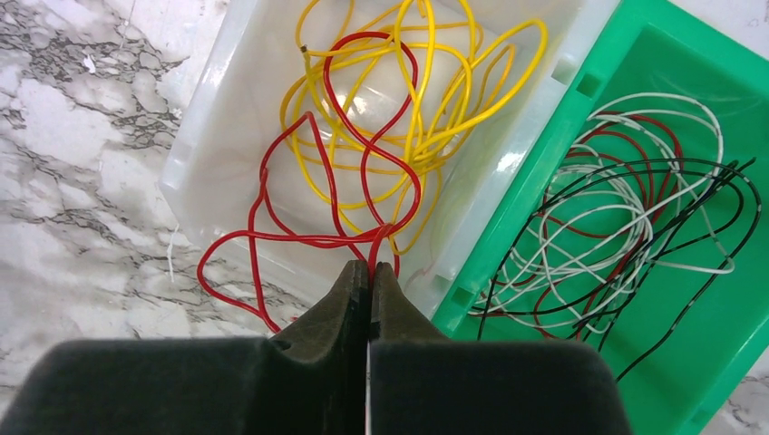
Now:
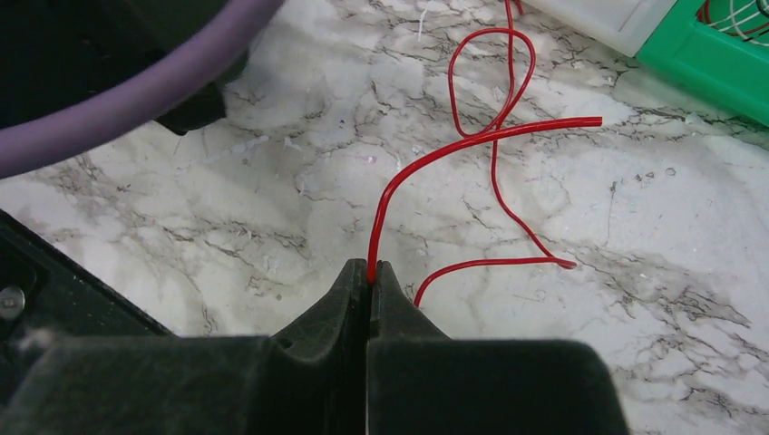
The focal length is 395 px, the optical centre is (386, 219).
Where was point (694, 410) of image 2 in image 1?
out of view
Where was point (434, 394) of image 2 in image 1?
on the gripper
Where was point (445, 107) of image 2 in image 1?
hidden
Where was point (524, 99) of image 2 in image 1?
hidden
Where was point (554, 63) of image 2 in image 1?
hidden
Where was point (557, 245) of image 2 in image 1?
out of view
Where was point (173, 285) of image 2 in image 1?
out of view
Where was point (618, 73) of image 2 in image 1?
hidden
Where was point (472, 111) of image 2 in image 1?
hidden
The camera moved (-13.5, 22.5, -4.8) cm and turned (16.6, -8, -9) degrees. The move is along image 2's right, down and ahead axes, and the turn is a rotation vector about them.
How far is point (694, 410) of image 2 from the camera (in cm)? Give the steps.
In image 1: out of view, so can't triangulate
Depth: about 23.4 cm
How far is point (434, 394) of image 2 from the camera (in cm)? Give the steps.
In image 1: it moves with the camera, so can't triangulate
Depth: about 3.1 cm
